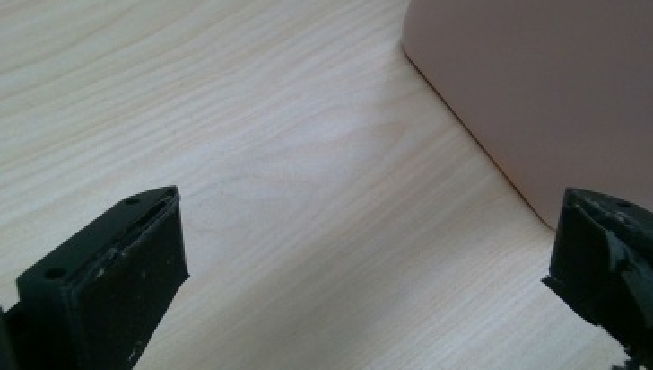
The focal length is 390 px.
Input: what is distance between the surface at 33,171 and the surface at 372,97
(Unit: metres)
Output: I'd say 0.167 metres.
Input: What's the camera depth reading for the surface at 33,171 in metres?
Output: Maybe 0.181 metres.
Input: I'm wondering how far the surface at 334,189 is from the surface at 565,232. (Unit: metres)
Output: Roughly 0.115 metres in a straight line.
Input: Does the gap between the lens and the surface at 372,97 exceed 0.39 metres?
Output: no
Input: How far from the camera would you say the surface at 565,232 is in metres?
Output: About 0.084 metres from the camera.
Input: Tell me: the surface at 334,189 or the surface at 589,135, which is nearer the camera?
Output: The surface at 589,135, I think.
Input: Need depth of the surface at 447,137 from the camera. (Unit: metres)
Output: Estimated at 0.201 metres.
